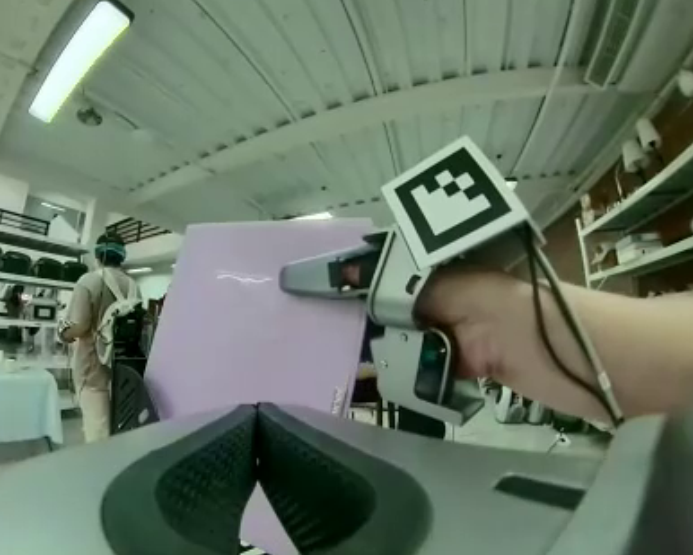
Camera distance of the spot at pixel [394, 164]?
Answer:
It's 3.13 metres away.
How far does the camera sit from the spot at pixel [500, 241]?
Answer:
About 0.15 metres.
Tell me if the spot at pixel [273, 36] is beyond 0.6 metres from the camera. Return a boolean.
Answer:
true
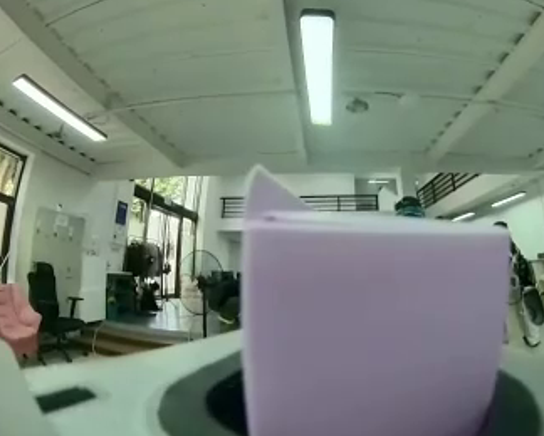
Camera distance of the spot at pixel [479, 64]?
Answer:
It's 1.48 metres away.
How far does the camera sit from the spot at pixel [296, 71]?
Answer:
About 1.94 metres.
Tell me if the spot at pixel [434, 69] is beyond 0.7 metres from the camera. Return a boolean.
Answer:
true
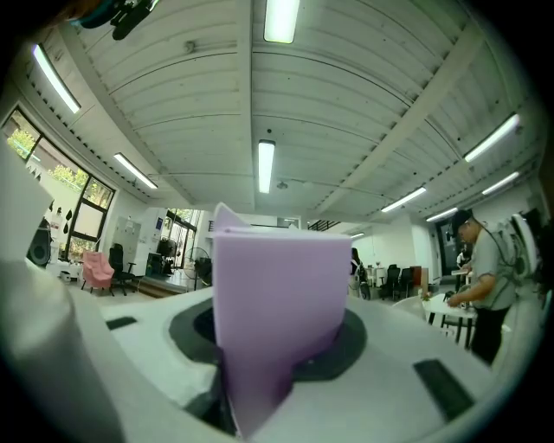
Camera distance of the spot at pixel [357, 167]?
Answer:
It's 2.03 metres away.
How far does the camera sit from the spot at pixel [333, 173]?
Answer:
About 2.29 metres.
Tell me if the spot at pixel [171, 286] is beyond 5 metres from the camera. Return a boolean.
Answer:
false
